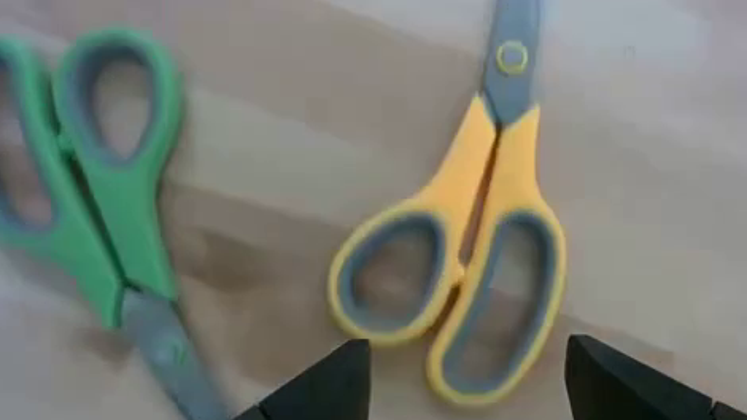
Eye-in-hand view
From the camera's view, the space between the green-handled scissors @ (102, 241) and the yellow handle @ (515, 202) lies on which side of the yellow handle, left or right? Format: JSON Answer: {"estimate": "left"}
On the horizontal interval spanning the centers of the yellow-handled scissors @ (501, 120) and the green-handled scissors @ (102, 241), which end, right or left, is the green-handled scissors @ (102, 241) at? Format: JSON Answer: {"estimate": "left"}
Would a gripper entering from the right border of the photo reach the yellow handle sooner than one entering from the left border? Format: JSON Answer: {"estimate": "yes"}
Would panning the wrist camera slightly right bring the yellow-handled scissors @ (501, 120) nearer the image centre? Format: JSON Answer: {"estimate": "yes"}
